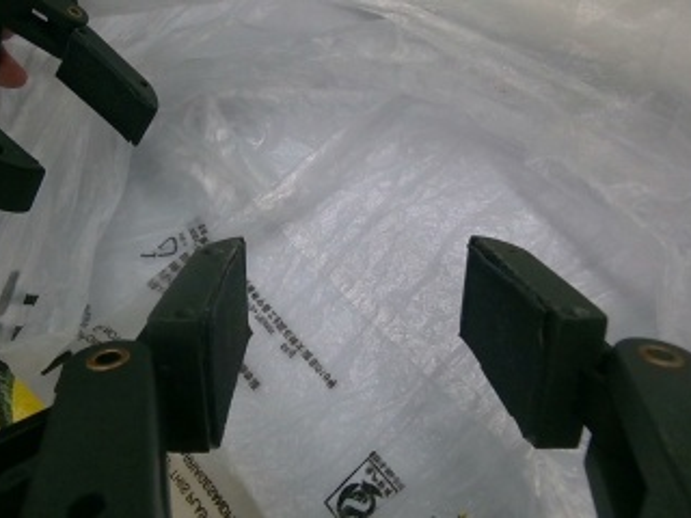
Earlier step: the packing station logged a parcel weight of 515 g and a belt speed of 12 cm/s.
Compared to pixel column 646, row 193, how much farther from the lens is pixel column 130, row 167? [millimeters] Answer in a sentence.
Pixel column 130, row 167 is more remote from the camera than pixel column 646, row 193 by 56 mm.
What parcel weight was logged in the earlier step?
515 g
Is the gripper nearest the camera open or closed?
Open
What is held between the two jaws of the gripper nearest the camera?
Nothing
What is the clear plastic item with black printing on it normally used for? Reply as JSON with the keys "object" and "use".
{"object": "plastic bag", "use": "holding, packing or protecting items"}
